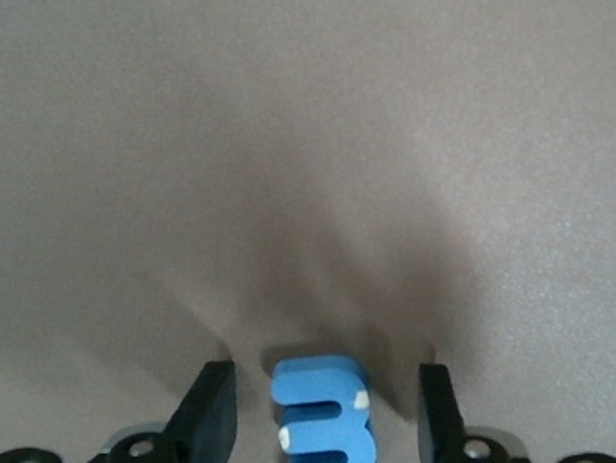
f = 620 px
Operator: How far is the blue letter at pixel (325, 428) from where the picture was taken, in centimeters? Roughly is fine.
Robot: 15 centimeters from the camera.
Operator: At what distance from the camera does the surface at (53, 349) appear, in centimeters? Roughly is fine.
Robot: Depth: 16 centimeters.
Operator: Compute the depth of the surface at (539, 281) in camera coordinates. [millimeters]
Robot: Roughly 147 millimeters.
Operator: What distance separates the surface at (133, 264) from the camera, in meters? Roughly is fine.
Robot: I'd say 0.15 meters.
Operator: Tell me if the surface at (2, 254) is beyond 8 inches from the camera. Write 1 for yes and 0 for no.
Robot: 0
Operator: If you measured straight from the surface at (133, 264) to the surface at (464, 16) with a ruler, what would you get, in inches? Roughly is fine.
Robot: Just about 4 inches.
